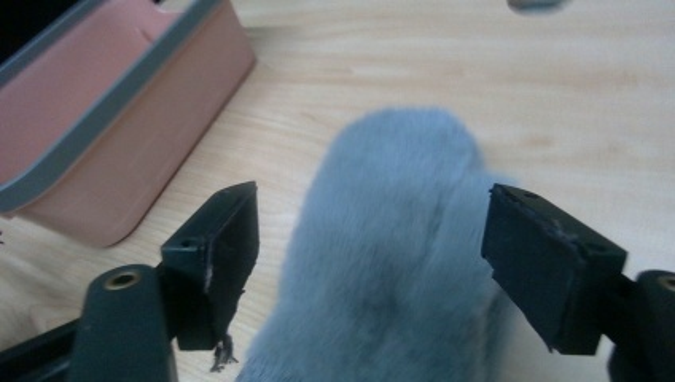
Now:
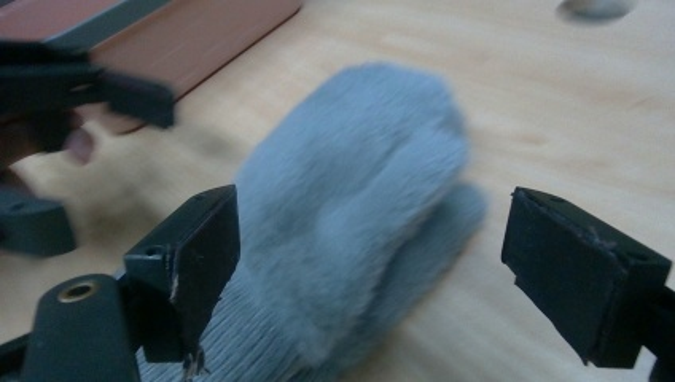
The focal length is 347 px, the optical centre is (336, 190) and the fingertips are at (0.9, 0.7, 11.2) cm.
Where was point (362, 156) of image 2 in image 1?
[415, 220]
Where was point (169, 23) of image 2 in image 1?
[139, 116]
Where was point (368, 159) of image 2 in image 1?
[422, 221]
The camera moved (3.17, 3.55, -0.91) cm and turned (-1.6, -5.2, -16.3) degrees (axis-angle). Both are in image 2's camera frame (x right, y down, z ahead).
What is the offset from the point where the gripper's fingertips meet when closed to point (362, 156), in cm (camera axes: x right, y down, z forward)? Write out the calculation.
In image 1: (415, 220)
Lens distortion: small
With the camera's turn undone = (415, 220) rotated by (1.6, 5.2, 16.3) degrees = (438, 237)
Parallax in y = 237 − 156 = 81 px
Pixels from centre = 237 − 190 = 47 px
Depth = (focal length × move down − pixels from centre × move ahead) ÷ parallax = (347 × 3.55 − 47 × (-0.91)) ÷ 81 = (1231.85 − (-42.77)) ÷ 81 = 1274.62 ÷ 81 = 15.7 cm
Right of the camera = (x − centre x) × depth ÷ focal length = (362 − 336) × 15.7 ÷ 347 = 1.2 cm
Down from the camera = (y − centre y) × depth ÷ focal length = (156 − 190) × 15.7 ÷ 347 = -1.5 cm
From the fingertips = (right, down, depth) − fingertips = (1.2, -1.5, 15.7) − (0.9, 0.7, 11.2) = (0.3, -2.2, 4.5) cm
Between the fingers? no
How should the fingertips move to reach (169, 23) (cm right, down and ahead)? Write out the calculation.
In image 1: (139, 116)
Lens distortion: small
With the camera's turn undone = (139, 116) rotated by (1.6, 5.2, 16.3) degrees = (205, 63)
Parallax in y = 63 − 23 = 40 px
Pixels from centre = 63 − 190 = -127 px
Depth = (focal length × move down − pixels from centre × move ahead) ÷ parallax = (347 × 3.55 − (-127) × (-0.91)) ÷ 40 = (1231.85 − 115.57) ÷ 40 = 1116.28 ÷ 40 = 27.9 cm
Right of the camera ≈ -13.5 cm
Down from the camera ≈ -13.6 cm
From the fingertips = (right, down, depth) − fingertips = (-13.5, -13.6, 27.9) − (0.9, 0.7, 11.2) = (-14.4, -14.3, 16.7) cm
Between the fingers? no
